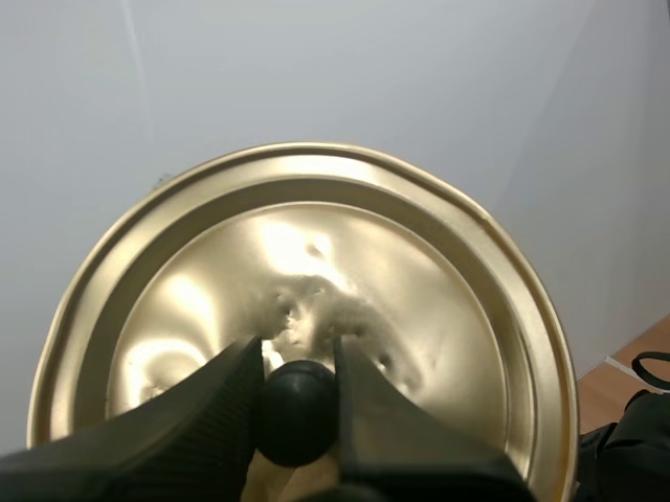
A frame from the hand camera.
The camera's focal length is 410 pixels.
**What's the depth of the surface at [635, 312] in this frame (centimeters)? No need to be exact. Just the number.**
69

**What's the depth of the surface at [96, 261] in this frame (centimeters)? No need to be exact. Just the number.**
13

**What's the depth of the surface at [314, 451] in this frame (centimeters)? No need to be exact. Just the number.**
11

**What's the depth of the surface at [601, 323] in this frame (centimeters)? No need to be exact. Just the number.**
67

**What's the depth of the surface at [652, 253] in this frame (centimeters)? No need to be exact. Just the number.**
67

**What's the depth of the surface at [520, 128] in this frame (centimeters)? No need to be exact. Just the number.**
53

